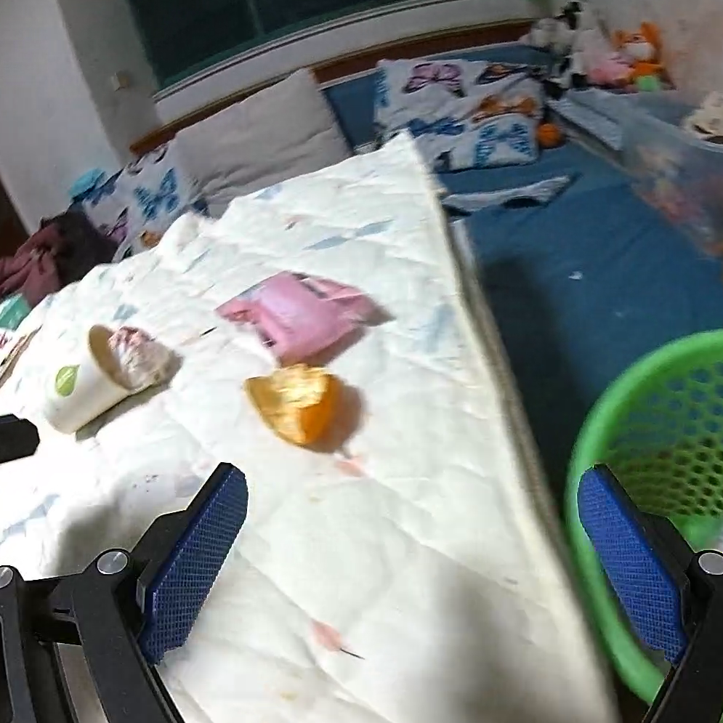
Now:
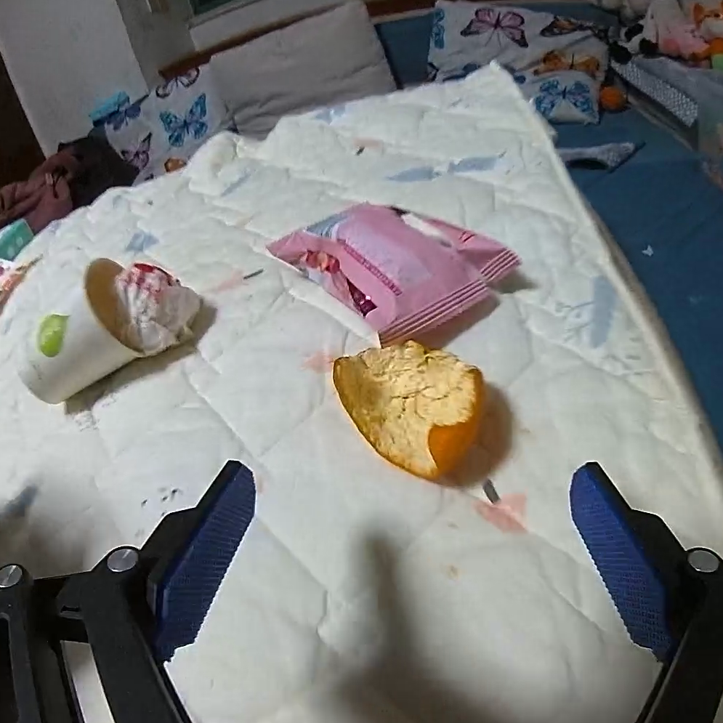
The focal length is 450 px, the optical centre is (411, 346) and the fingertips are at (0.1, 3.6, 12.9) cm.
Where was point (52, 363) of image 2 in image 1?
[67, 401]
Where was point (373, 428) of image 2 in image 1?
[275, 419]
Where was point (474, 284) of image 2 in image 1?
[341, 321]
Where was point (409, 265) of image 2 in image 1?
[299, 313]
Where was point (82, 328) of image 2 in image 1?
[88, 374]
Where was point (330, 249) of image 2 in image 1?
[252, 308]
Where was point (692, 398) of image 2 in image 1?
[502, 382]
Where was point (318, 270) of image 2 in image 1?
[249, 324]
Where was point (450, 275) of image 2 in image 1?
[324, 317]
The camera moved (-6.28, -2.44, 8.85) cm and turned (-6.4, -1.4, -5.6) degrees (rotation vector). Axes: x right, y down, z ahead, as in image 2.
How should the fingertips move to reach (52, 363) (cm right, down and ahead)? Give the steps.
In image 1: (67, 401)
Lens distortion: noticeable, but triangulation still works here
Corrected for the turn = (67, 401) rotated by (6.4, 1.4, 5.6) degrees = (84, 318)
Shift in y = 318 - 363 = -45 px
Pixels from centre = 318 - 346 = -28 px
Depth = (focal length * move down - pixels from centre * move ahead) / shift = (450 * (-2.44) - (-28) * 8.85) / (-45) = (-1098 - (-247.8)) / (-45) = -850.2 / (-45) = 18.9 cm
Right of the camera ≈ -19.9 cm
Down from the camera ≈ 1.0 cm
Offset = (right, down, depth) - fingertips = (-19.9, 1.0, 18.9) - (0.1, 3.6, 12.9) = (-20.0, -2.6, 6.0) cm
Between the fingers? no
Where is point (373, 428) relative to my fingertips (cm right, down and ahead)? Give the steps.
In image 1: (275, 419)
Lens distortion: too large to triangulate
Depth by eye ≈ 16.3 cm
Right of the camera = (x - centre x) * depth / focal length = (373 - 411) * 16.3 / 450 = -1.4 cm
Down from the camera = (y - centre y) * depth / focal length = (428 - 346) * 16.3 / 450 = 3.0 cm
Offset = (right, down, depth) - fingertips = (-1.4, 3.0, 16.3) - (0.1, 3.6, 12.9) = (-1.5, -0.6, 3.4) cm
Between the fingers? no
